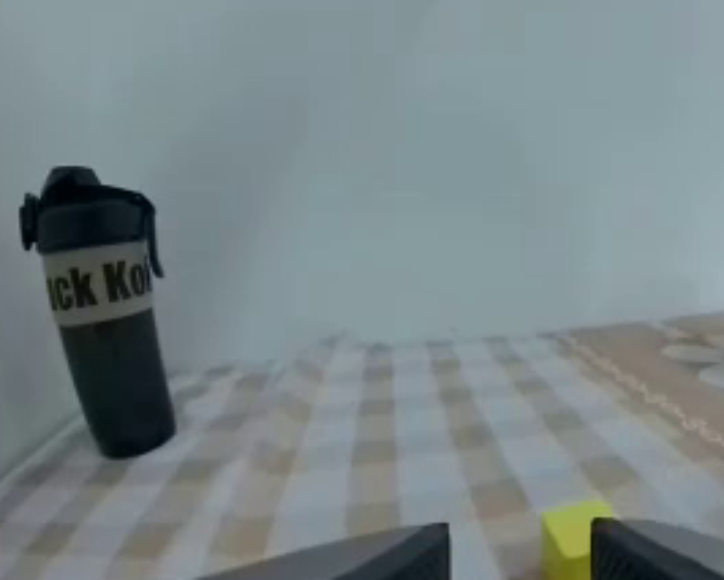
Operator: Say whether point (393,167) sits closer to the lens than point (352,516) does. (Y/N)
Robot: N
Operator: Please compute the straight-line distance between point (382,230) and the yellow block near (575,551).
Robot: 16.2 inches
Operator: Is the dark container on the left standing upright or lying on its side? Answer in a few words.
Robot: Standing upright
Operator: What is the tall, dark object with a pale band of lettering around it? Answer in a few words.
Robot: A drink bottle or tumbler
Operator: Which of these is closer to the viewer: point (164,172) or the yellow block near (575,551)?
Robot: The yellow block near (575,551)
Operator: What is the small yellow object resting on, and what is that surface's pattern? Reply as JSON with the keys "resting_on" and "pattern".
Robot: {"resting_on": "tablecloth", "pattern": "checked"}
